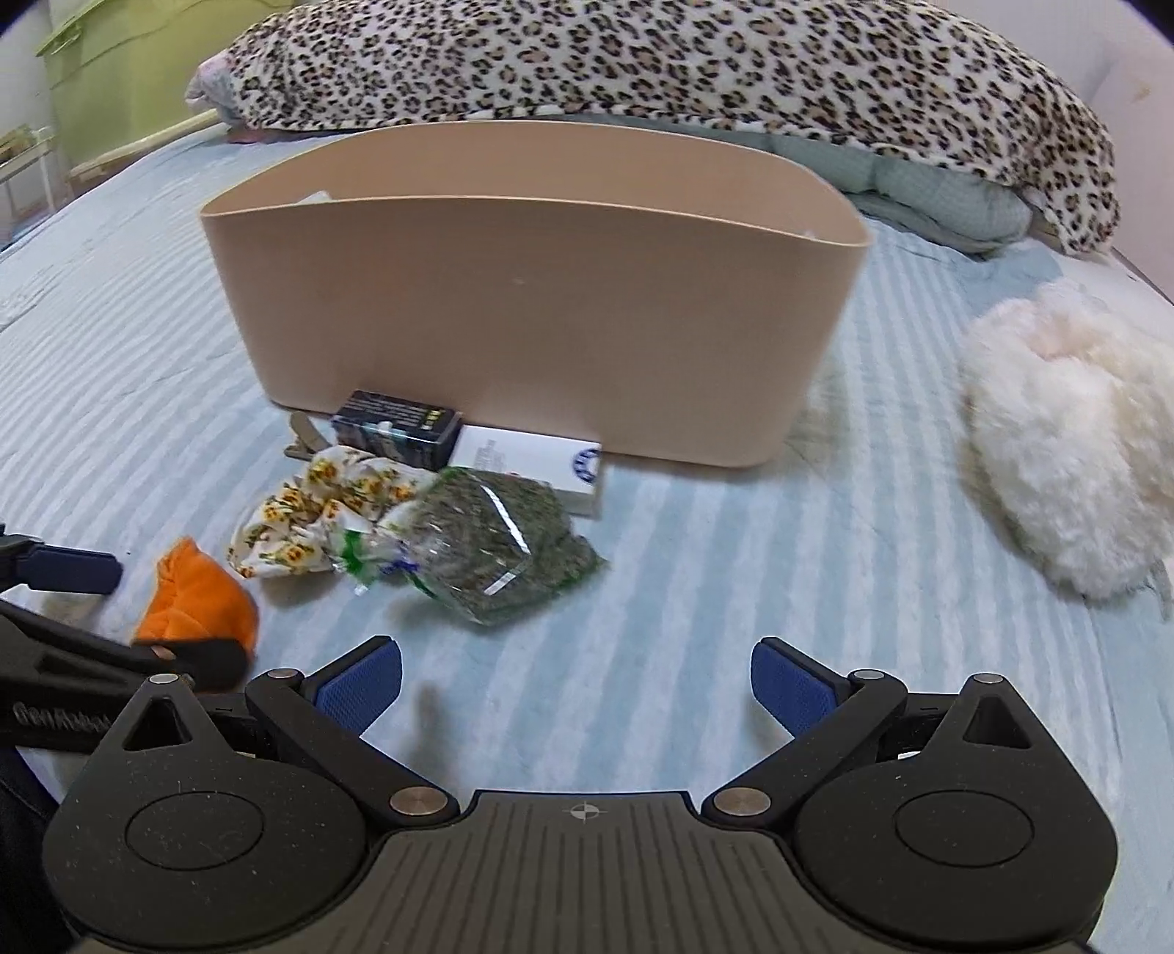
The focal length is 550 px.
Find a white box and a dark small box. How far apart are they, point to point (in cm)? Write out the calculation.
White box: pixel (535, 461), depth ≈ 22.0 cm
Dark small box: pixel (396, 430), depth ≈ 21.3 cm
Offset across the image ≈ 5.8 cm
Depth offset = 22.0 - 21.3 = 0.7 cm
Total distance = sqrt(offset across the image^2 + depth offset^2) = sqrt(5.8^2 + 0.7^2) = 5.8 cm
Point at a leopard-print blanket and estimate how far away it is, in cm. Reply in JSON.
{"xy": [660, 66], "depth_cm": 49.7}
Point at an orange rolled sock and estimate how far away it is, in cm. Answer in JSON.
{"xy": [197, 595], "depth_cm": 16.0}
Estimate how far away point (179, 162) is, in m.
0.63
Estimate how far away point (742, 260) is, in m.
0.16
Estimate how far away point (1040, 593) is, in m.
0.21
